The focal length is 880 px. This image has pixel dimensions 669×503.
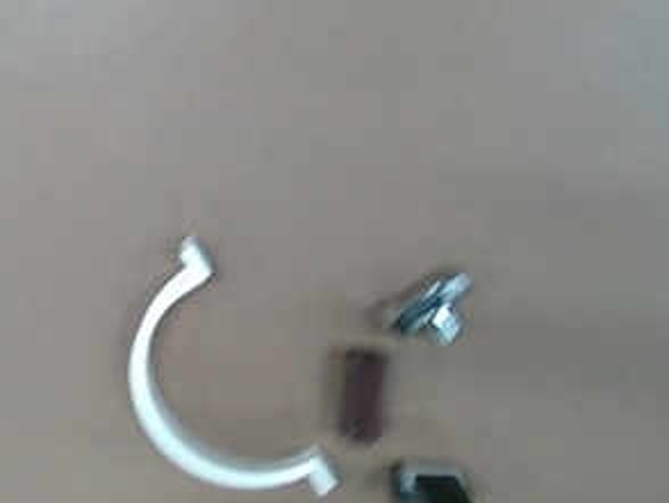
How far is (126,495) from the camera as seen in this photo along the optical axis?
2.113ft

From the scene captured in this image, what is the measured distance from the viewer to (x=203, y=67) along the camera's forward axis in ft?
1.912

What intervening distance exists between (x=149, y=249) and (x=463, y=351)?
23.0 cm

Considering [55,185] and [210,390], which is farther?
[210,390]

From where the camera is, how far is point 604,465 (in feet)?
2.172

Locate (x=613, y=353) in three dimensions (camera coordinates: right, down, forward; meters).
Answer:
(0.189, 0.069, 0.644)

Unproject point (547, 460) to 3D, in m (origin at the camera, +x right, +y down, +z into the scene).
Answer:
(0.147, 0.146, 0.658)

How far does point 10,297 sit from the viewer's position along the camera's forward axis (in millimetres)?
607

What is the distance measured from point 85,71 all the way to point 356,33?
0.184 metres

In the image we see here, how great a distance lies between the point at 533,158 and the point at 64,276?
13.05 inches

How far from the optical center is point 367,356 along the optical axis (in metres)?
0.614

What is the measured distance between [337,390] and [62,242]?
0.723ft

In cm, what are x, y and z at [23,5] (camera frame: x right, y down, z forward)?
(-20.9, -16.6, 56.5)

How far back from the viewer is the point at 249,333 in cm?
62.4

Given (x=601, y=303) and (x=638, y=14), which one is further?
(x=601, y=303)

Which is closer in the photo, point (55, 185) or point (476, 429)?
point (55, 185)

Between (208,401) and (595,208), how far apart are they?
0.297 meters

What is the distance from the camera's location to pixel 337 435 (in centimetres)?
64.4

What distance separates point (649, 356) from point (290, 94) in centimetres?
30.6

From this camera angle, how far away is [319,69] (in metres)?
0.589

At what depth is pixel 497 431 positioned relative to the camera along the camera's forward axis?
651 mm
